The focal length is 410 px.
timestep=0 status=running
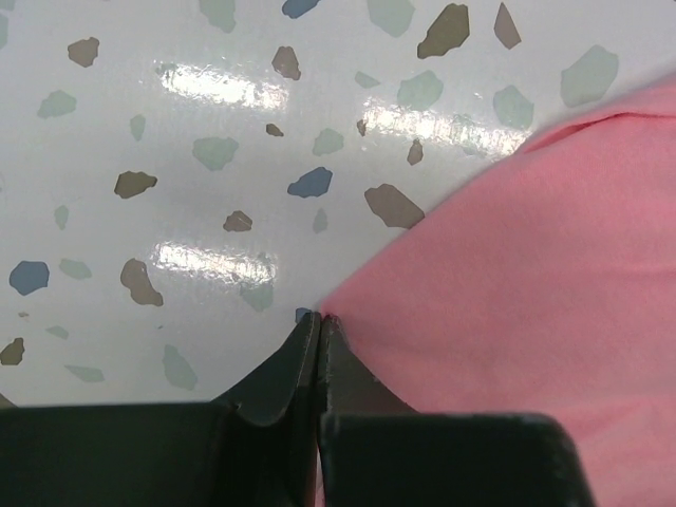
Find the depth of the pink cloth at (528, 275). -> 0.141 meters
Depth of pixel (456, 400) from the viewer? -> 0.153 meters
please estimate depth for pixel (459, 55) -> 0.133 meters
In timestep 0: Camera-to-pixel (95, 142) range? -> 0.140 meters
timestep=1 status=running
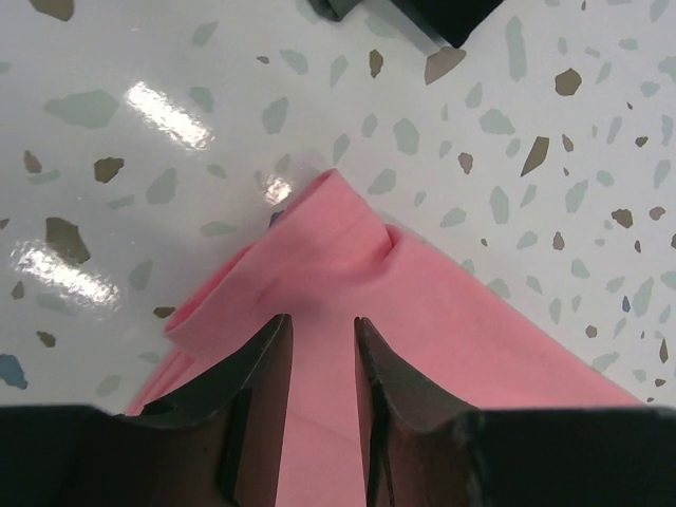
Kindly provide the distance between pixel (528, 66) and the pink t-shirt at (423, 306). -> 0.141 meters
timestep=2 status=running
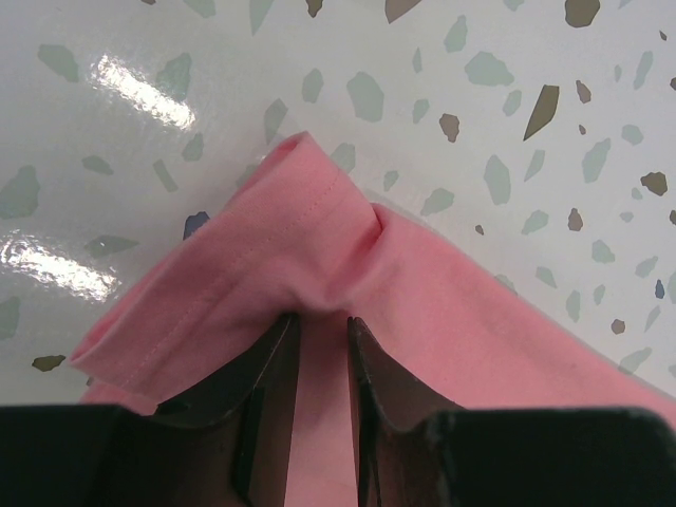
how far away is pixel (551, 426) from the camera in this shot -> 0.033 meters
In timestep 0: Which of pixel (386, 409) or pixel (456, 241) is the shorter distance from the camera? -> pixel (386, 409)
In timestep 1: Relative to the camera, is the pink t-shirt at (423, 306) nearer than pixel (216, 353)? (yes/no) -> no
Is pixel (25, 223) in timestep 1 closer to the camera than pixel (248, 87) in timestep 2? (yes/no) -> no
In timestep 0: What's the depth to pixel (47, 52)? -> 0.134 meters
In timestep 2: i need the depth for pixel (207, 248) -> 0.134 meters
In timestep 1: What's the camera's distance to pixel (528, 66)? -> 0.219 meters
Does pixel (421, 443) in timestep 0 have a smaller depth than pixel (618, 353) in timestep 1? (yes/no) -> yes
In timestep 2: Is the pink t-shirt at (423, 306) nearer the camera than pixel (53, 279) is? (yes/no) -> no
